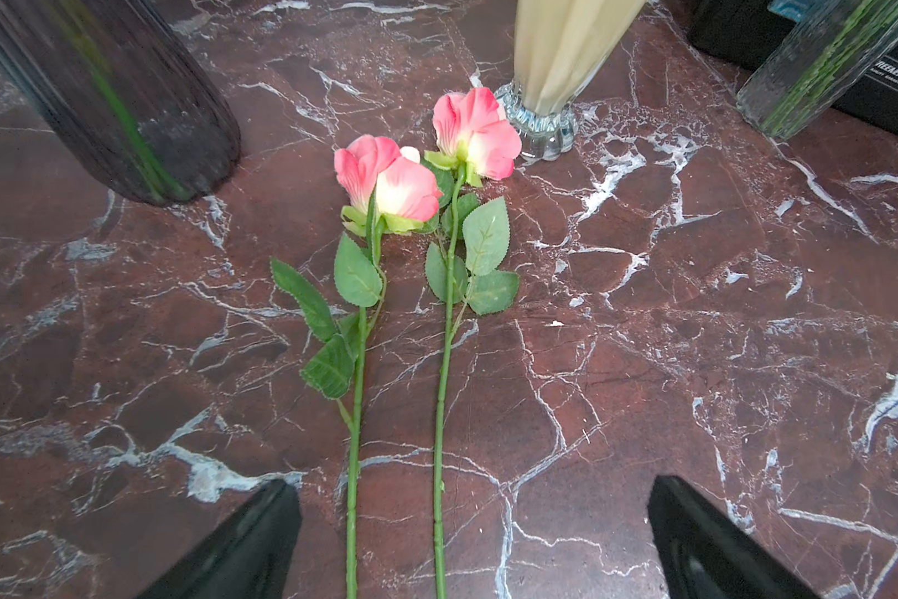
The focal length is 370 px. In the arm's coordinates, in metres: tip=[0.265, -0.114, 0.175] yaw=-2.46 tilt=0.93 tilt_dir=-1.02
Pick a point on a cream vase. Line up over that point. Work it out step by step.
Cream vase: at (570, 25)
Where the gripper would land: (430, 480)
Offset right in the image ~ 0.071 m
Offset up in the image ~ 0.254 m
Image right, in the arm's axes = (cos(yaw), sin(yaw)) = (cos(-2.46), sin(-2.46)) = (-0.777, -0.630)
Image up, in the arm's axes = (-sin(yaw), cos(yaw)) = (0.630, -0.777)
Move = offset right * image right + offset up * image up = 0.071 * (-0.777, -0.630) + 0.254 * (0.630, -0.777) = (0.105, -0.242) m
Target = tip + move = (0.265, -0.114) + (0.105, -0.242) = (0.370, -0.356) m
Distance to move = sqrt(0.105**2 + (-0.242)**2) = 0.264 m
Lined up before the move (within 0.02 m)? 0.264 >= 0.02, so no
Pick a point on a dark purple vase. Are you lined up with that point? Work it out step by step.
Dark purple vase: at (86, 65)
Where the gripper would land: (430, 480)
Offset right in the image ~ -0.204 m
Offset up in the image ~ 0.191 m
Image right, in the arm's axes = (cos(yaw), sin(yaw)) = (cos(-2.46), sin(-2.46)) = (-0.777, -0.630)
Image up, in the arm's axes = (-sin(yaw), cos(yaw)) = (0.630, -0.777)
Move = offset right * image right + offset up * image up = -0.204 * (-0.777, -0.630) + 0.191 * (0.630, -0.777) = (0.279, -0.020) m
Target = tip + move = (0.265, -0.114) + (0.279, -0.020) = (0.544, -0.134) m
Distance to move = sqrt(0.279**2 + (-0.020)**2) = 0.280 m
Lined up (within 0.02 m)? 0.280 >= 0.02, so no
